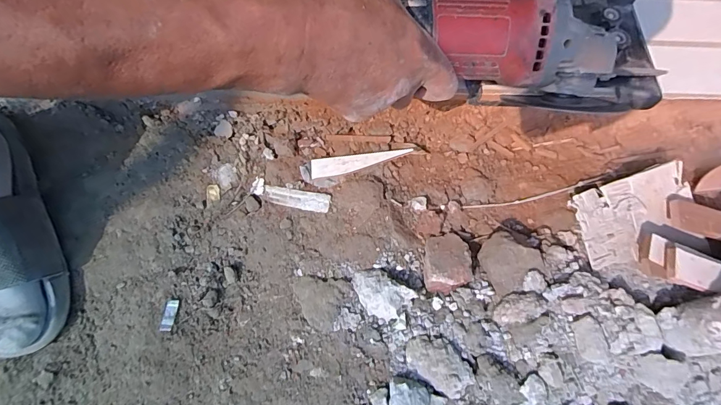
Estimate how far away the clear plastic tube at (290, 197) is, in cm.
41.8
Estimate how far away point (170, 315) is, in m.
0.36
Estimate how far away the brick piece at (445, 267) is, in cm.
37.5
